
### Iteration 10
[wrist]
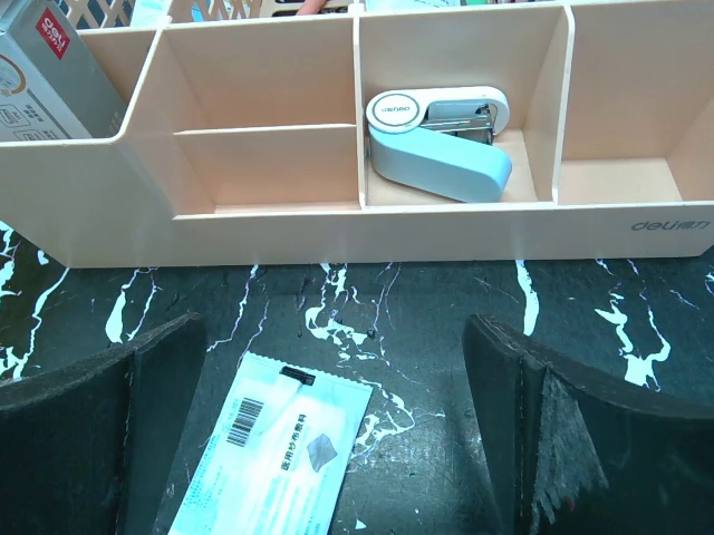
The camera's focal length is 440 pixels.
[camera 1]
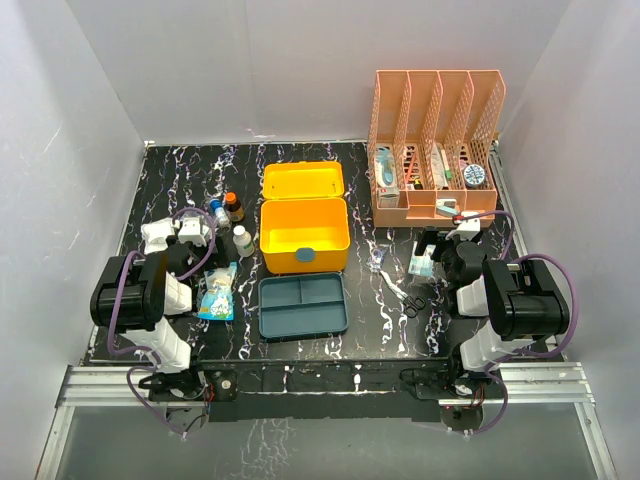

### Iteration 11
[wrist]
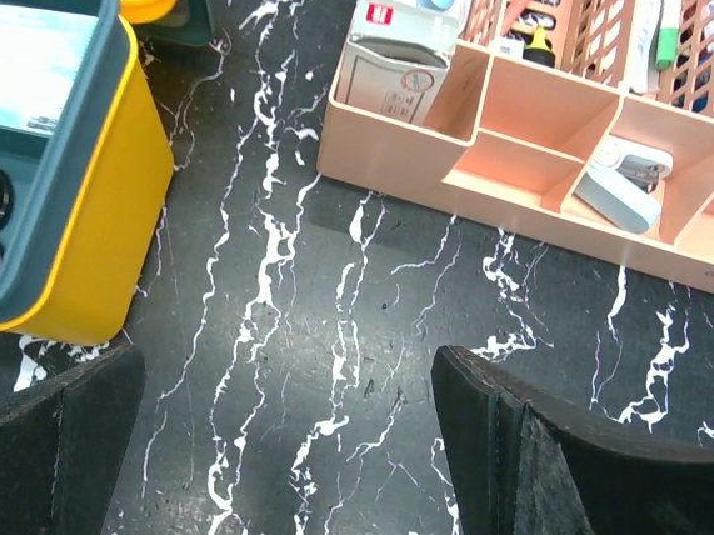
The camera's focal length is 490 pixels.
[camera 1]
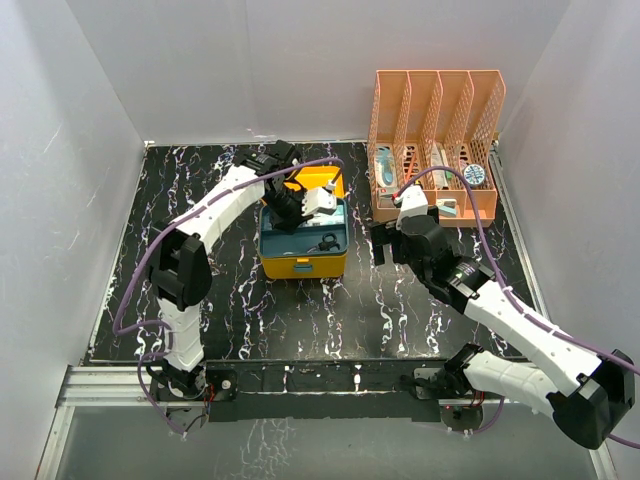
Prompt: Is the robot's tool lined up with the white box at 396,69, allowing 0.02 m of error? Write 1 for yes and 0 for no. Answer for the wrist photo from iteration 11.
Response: 0

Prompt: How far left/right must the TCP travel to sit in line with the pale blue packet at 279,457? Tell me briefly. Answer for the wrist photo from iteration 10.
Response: It's 0.024 m left.

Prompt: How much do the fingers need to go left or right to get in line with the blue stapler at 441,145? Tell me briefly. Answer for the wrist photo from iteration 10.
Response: Roughly 0.044 m right.

